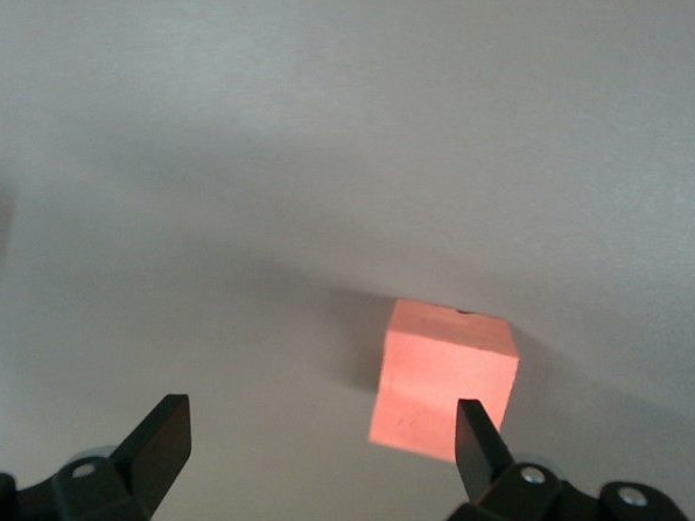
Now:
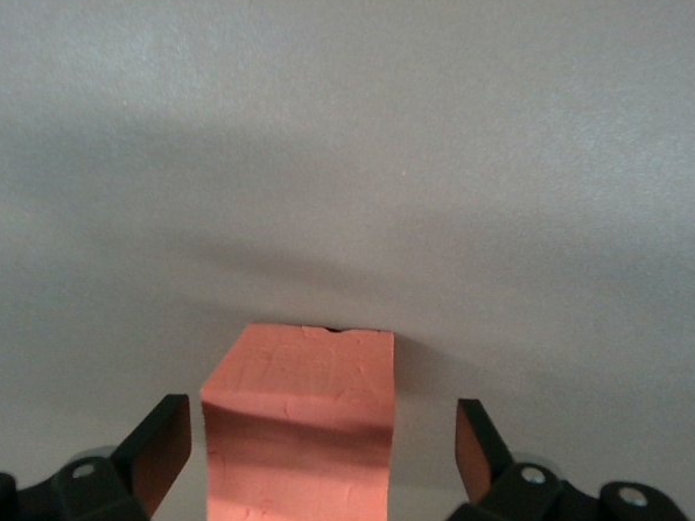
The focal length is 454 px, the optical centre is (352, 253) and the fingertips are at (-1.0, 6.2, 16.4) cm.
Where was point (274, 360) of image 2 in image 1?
[428, 323]
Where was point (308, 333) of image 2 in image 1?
[443, 311]
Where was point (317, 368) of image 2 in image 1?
[459, 332]
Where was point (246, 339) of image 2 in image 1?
[401, 307]
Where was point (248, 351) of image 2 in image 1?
[407, 314]
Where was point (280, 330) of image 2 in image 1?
[422, 305]
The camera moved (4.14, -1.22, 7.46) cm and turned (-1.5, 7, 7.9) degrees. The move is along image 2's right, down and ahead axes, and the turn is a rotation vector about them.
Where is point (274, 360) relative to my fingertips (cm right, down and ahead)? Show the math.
Match in image 1: (428, 323)
Lens distortion: small
Without the rotation = (428, 323) rotated by (1.5, -7, -7.9) degrees = (380, 303)
Disparity in x = 380 − 274 = 106 px
Pixels from centre = 380 − 352 = 28 px
Depth = (focal length × move right − pixels from centre × move ahead) / disparity = (454 × 4.14 − 28 × 7.46) / 106 = (1879.56 − 208.88) / 106 = 1670.68 / 106 = 15.8 cm
Right of the camera = (x − centre x) × depth / focal length = (274 − 352) × 15.8 / 454 = -2.7 cm
Down from the camera = (y − centre y) × depth / focal length = (360 − 253) × 15.8 / 454 = 3.7 cm
Offset = (right, down, depth) − fingertips = (-2.7, 3.7, 15.8) − (-1.0, 6.2, 16.4) = (-1.7, -2.5, -0.6) cm
Between the fingers? no
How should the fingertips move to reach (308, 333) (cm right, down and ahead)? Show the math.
Match in image 1: (443, 311)
Lens distortion: small
Without the rotation = (443, 311) rotated by (1.5, -7, -7.9) degrees = (393, 289)
Disparity in x = 393 − 308 = 85 px
Pixels from centre = 393 − 352 = 41 px
Depth = (focal length × move right − pixels from centre × move ahead) / disparity = (454 × 4.14 − 41 × 7.46) / 85 = (1879.56 − 305.86) / 85 = 1573.7 / 85 = 18.5 cm
Right of the camera = (x − centre x) × depth / focal length = (308 − 352) × 18.5 / 454 = -1.8 cm
Down from the camera = (y − centre y) × depth / focal length = (333 − 253) × 18.5 / 454 = 3.3 cm
Offset = (right, down, depth) − fingertips = (-1.8, 3.3, 18.5) − (-1.0, 6.2, 16.4) = (-0.8, -2.9, 2.1) cm
Between the fingers? no
